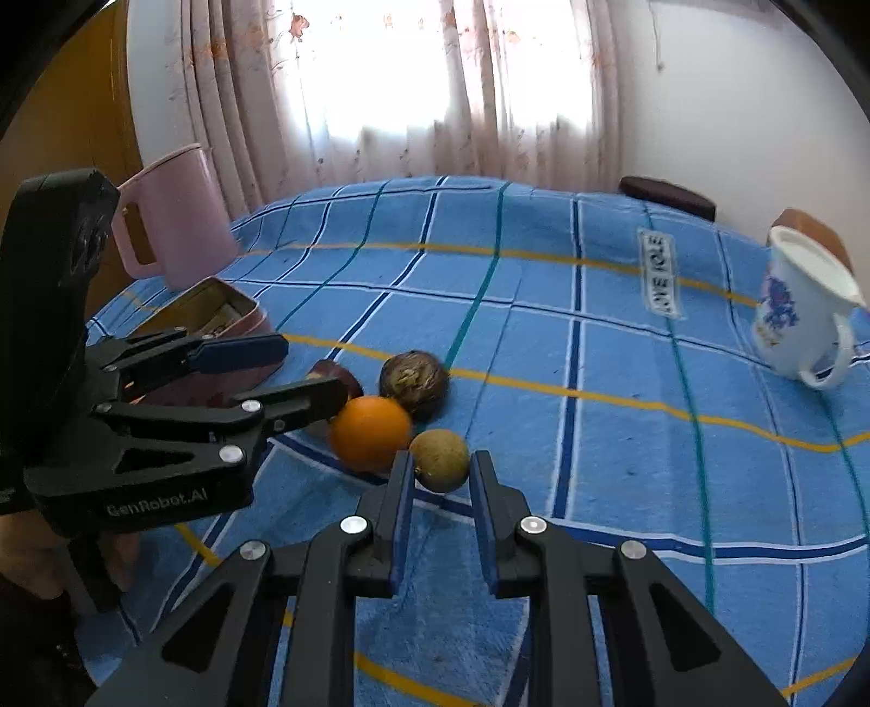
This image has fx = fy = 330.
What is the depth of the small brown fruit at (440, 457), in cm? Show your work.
Real size ≈ 2.5 cm
Opposite edges: (433, 429), (450, 491)
Size in the image = sqrt((450 - 433)^2 + (491 - 429)^2) = 64 px
Depth = focal length * real size / size in the image = 330 * 2.5 / 64 = 12.9 cm
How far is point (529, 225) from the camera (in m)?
0.289
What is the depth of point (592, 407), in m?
0.164
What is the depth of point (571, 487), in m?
0.134
